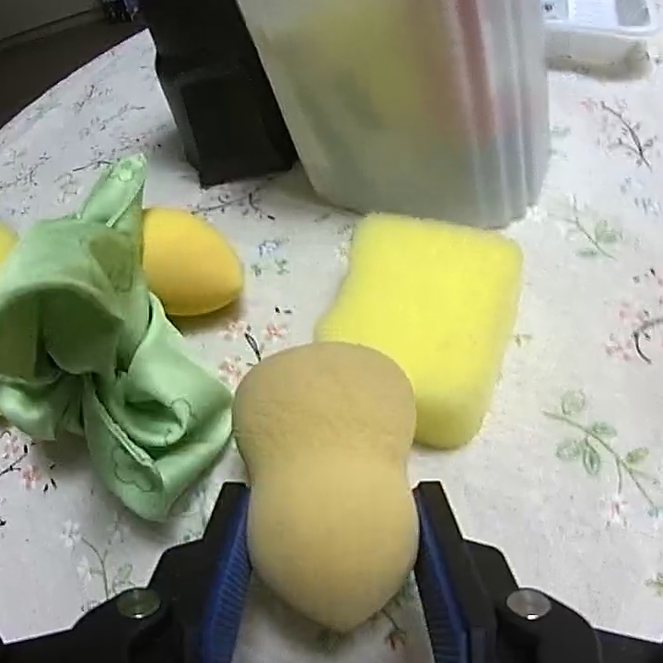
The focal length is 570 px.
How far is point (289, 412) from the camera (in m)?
0.111
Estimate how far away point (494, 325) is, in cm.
14.9
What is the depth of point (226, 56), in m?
0.219
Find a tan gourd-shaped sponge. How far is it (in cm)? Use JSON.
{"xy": [324, 416], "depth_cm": 11.0}
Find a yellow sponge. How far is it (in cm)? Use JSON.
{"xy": [426, 292], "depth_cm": 16.0}
